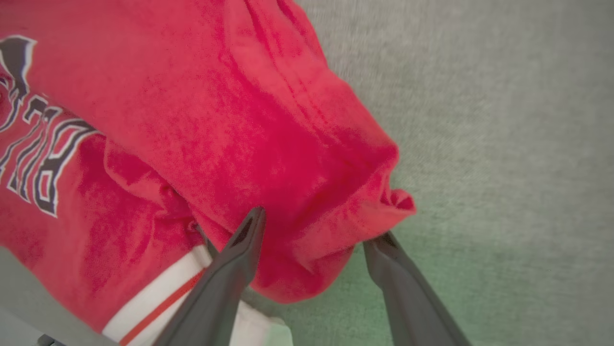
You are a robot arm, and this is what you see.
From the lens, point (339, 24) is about 13.2 centimeters away.
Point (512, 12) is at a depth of 11.9 centimeters.
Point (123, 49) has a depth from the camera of 11.3 centimeters.
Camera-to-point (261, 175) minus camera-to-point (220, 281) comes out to 3.7 centimeters.
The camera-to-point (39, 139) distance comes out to 12.1 centimeters.
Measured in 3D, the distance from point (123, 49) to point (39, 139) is 6.8 centimeters.
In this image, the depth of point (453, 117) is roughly 11.6 centimeters.
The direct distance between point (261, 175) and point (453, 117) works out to 9.7 centimeters.
